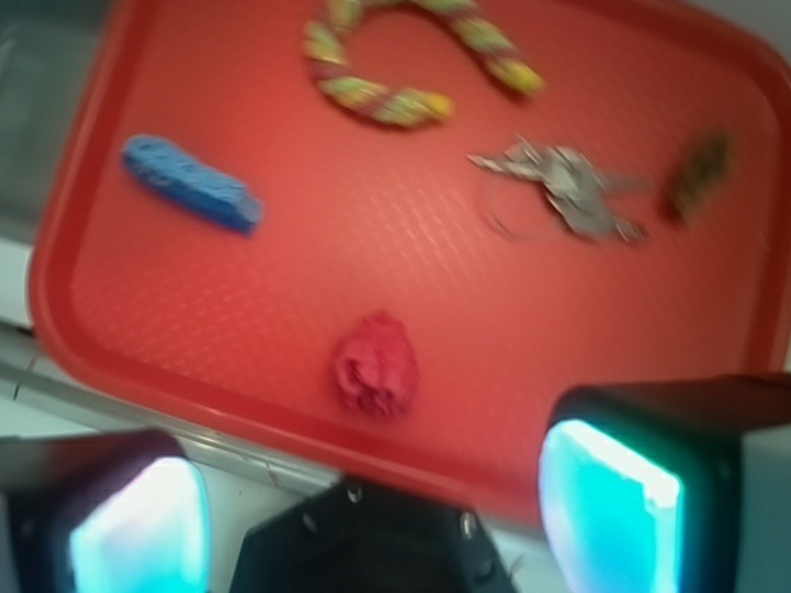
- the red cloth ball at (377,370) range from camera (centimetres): 21
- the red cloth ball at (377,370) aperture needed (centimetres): 4
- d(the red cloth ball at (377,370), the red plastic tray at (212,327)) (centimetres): 10
